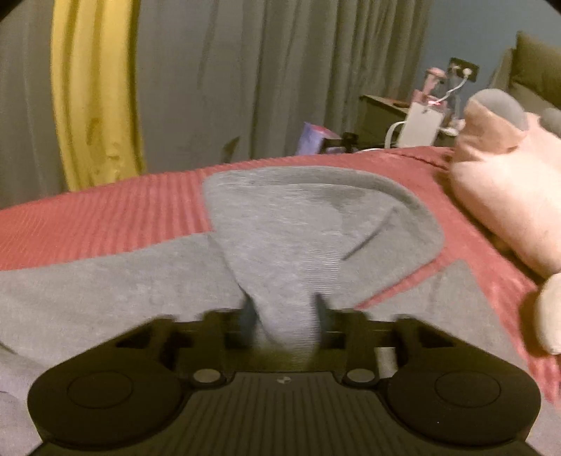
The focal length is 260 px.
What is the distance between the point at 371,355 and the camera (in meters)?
0.065

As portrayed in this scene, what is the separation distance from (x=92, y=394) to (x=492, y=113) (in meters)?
0.406

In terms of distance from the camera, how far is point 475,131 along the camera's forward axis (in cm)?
25.5

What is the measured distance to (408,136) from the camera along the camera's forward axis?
81.7 centimetres

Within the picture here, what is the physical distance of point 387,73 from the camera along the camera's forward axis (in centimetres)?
94.3

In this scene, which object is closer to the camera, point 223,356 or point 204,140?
point 223,356

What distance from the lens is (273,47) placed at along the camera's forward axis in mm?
743

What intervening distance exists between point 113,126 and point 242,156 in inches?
20.15

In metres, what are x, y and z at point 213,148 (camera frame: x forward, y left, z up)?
(0.916, 0.274, 0.347)

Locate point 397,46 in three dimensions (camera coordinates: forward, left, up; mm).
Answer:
(858, -497, 877)

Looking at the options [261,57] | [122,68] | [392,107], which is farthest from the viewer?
[392,107]

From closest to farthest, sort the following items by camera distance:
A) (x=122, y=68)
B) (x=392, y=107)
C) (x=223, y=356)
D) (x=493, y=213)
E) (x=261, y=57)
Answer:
(x=223, y=356), (x=493, y=213), (x=122, y=68), (x=261, y=57), (x=392, y=107)

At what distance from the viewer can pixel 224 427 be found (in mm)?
41

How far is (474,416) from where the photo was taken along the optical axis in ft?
0.117

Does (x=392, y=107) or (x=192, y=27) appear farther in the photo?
(x=392, y=107)

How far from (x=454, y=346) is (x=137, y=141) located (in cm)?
99.0

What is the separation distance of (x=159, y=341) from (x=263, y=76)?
0.967 m

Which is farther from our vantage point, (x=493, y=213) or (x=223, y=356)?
(x=493, y=213)

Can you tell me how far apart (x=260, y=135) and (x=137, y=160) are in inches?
19.06

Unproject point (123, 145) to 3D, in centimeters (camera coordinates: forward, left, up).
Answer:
(74.5, 57.3, 33.5)

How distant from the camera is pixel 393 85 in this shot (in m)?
0.986

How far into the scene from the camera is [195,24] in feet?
1.900

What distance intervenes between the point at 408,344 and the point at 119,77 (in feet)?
3.137
